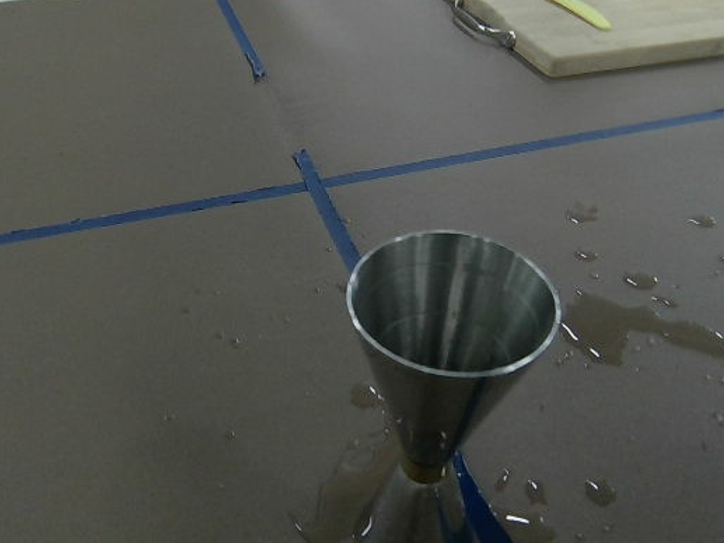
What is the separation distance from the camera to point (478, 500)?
0.773ft

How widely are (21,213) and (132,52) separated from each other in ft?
0.73

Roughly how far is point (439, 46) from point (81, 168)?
305 mm

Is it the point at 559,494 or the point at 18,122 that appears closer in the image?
the point at 559,494

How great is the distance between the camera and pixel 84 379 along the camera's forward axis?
275 mm

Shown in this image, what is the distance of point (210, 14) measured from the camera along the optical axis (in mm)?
601

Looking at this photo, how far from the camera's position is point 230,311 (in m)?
0.31

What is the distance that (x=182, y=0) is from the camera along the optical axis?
626mm

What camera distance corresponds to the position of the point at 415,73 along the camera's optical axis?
19.99 inches

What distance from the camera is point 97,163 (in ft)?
1.33

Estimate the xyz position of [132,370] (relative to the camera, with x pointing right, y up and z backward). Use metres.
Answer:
(-0.099, -0.042, -0.280)

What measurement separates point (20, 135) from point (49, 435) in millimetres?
256

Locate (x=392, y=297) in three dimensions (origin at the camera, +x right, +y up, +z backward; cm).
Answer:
(0.8, -0.7, -16.7)

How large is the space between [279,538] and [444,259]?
4.80 inches

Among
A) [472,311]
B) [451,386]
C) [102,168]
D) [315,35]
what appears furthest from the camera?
[315,35]

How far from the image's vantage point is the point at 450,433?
15.5 cm

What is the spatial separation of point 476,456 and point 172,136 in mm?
295

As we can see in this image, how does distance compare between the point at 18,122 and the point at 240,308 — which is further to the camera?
the point at 18,122

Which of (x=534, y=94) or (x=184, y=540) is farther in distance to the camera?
(x=534, y=94)

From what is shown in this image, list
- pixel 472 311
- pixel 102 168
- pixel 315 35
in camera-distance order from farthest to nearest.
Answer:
pixel 315 35, pixel 102 168, pixel 472 311

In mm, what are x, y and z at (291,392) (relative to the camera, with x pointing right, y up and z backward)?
(-29, -50, -271)

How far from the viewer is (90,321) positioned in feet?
0.99

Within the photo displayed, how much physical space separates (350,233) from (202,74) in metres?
0.23
